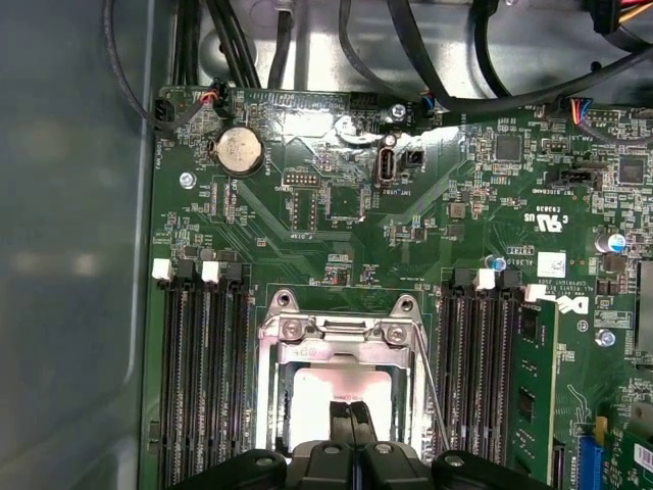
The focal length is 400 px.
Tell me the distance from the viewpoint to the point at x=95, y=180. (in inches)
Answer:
5.7 in.
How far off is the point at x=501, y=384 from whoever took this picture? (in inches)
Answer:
7.1 in.
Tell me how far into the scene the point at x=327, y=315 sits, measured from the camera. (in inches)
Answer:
7.0 in.
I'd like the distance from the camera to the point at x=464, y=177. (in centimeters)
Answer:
18.5 cm.
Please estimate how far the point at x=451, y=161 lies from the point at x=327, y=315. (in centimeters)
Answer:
9.0 cm.
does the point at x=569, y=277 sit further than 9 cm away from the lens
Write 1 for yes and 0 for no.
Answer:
1
